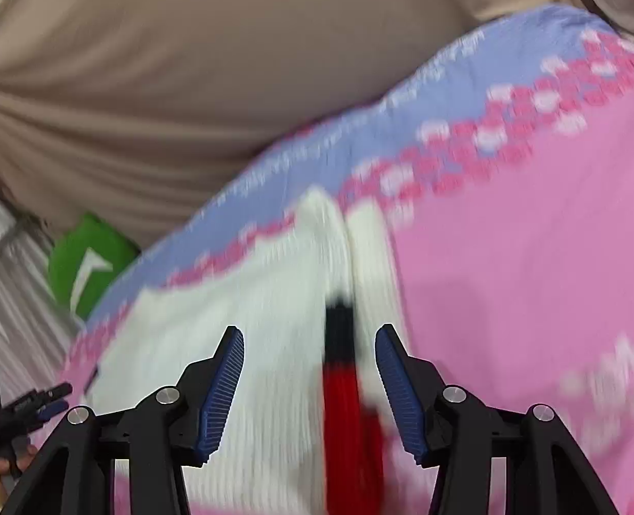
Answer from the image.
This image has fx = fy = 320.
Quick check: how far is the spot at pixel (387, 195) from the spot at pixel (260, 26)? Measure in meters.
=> About 0.362 m
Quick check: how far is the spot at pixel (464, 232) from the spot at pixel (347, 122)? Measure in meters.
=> About 0.311 m
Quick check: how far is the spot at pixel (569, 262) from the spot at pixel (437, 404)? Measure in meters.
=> About 0.127 m
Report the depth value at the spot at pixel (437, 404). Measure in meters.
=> About 0.074 m
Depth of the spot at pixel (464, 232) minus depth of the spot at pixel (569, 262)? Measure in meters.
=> About 0.066 m
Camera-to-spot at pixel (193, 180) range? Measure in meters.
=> About 0.693 m
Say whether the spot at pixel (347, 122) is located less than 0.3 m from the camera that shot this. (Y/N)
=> N
